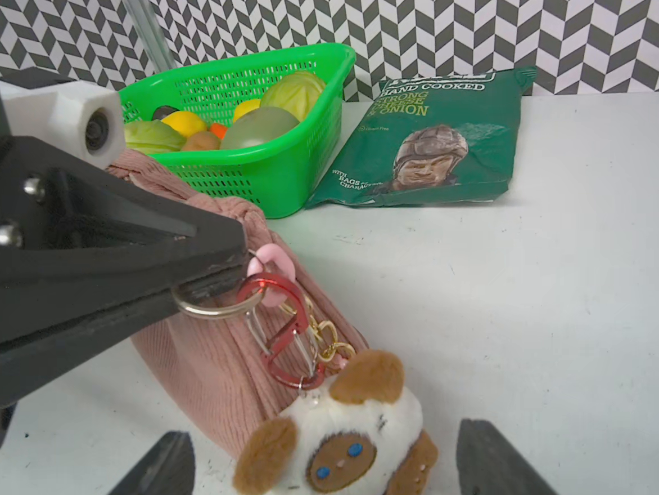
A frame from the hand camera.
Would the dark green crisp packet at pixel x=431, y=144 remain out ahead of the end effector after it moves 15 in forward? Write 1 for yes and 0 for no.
0
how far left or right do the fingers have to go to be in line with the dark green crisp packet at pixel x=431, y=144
Right by 0.13 m.
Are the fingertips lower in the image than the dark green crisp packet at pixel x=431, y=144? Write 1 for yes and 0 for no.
1.
